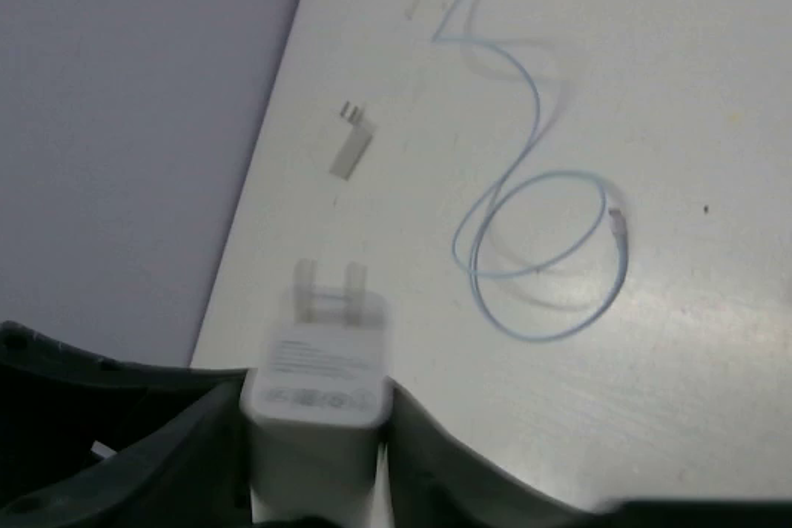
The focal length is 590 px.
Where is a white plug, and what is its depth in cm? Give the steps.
Position in the image: (315, 399)
Edge pixels: (244, 391), (387, 417)
Size in the image = √((387 - 244)² + (417 - 391)²) = 145 px
Real size ≈ 3.2 cm
Depth = focal length · real size / size in the image = 590 · 3.2 / 145 = 13.0 cm
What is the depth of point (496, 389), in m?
0.454
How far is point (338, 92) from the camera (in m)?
0.689
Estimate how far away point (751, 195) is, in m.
0.345
